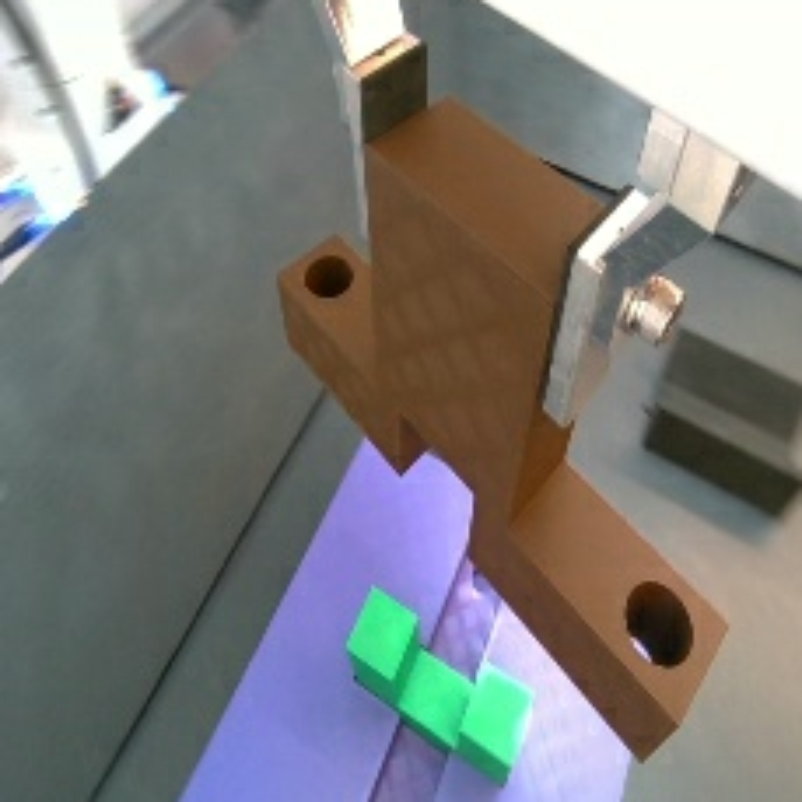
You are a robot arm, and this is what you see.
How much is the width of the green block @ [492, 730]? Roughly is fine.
3 cm
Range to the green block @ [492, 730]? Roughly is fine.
28 cm
